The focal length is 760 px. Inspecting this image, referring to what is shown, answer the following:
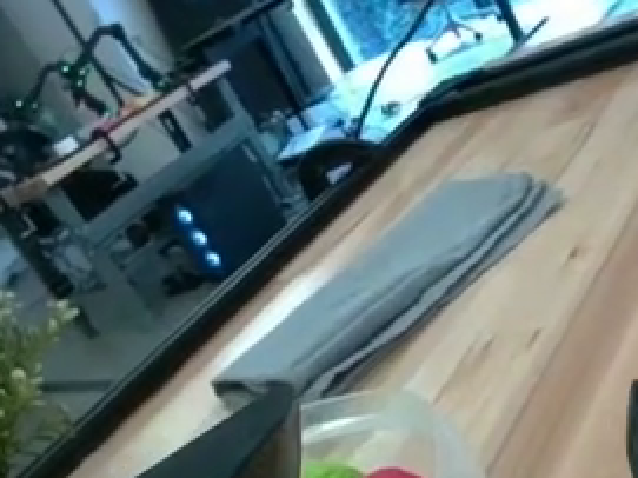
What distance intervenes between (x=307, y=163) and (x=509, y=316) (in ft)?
1.483

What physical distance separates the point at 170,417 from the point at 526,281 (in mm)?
259

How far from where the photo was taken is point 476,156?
2.207ft

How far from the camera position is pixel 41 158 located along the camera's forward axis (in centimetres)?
361.1

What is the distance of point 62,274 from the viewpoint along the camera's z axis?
369.9 centimetres

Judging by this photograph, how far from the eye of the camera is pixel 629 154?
0.510m

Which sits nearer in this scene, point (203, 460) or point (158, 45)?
point (203, 460)

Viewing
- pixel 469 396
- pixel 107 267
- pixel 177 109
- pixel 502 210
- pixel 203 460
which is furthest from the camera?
pixel 177 109

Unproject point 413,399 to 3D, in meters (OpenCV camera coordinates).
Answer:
(0.037, 0.062, 0.291)

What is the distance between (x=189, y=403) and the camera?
52.9 cm

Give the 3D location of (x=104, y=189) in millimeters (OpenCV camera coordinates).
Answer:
(-986, -224, 3666)

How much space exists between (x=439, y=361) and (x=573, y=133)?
0.283 metres

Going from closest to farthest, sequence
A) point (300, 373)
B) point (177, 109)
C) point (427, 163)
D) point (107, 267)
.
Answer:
point (300, 373)
point (427, 163)
point (107, 267)
point (177, 109)

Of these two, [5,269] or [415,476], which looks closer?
[415,476]

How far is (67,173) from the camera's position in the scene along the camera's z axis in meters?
3.448

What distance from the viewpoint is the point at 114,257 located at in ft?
11.971

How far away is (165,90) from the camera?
3820 millimetres

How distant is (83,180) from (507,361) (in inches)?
137.35

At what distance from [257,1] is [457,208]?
4.171 meters

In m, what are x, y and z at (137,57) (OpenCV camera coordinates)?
(-0.900, -0.904, 3.987)

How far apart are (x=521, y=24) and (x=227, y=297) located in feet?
14.119

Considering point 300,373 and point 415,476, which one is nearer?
point 415,476

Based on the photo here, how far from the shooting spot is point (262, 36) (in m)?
4.152
